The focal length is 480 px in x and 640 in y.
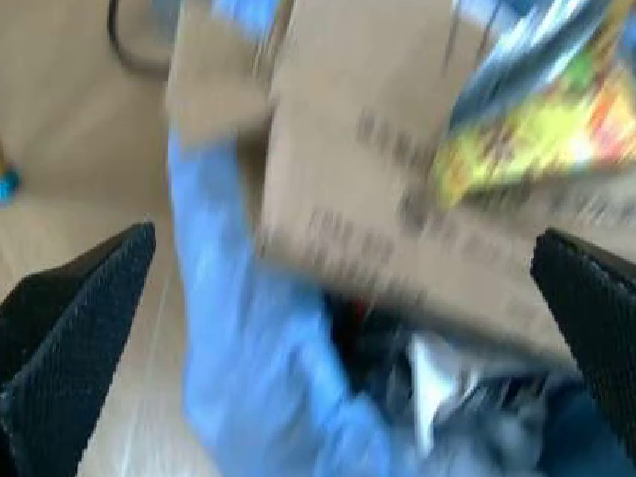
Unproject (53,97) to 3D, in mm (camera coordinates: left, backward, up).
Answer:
(290, -514, 116)

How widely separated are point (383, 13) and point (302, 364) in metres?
0.11

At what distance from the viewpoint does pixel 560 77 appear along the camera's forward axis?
0.20 metres

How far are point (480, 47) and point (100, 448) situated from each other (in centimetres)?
36.3

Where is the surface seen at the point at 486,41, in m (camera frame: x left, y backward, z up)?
(-0.072, -0.204, 0.063)

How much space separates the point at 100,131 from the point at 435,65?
41.5 cm

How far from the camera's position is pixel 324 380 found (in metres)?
0.17

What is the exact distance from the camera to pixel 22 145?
0.49 meters

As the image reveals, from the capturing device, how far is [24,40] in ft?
1.77

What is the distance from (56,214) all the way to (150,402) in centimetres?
17.8

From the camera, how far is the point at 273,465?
188 mm

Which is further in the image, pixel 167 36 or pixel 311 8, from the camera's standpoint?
pixel 167 36

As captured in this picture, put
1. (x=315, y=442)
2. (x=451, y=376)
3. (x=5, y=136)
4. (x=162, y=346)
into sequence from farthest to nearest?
1. (x=5, y=136)
2. (x=162, y=346)
3. (x=451, y=376)
4. (x=315, y=442)

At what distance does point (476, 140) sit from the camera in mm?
180

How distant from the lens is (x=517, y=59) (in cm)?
16.8

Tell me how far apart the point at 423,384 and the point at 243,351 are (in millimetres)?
73

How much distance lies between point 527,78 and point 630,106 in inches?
2.41

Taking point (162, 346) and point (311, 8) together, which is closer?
point (311, 8)

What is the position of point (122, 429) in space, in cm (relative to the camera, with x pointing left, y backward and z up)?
(16.3, -39.4, -11.9)

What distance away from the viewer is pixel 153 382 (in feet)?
1.34

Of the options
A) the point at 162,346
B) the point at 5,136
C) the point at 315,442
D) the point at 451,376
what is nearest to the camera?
the point at 315,442

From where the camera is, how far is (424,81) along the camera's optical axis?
0.630 ft

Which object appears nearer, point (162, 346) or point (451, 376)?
point (451, 376)
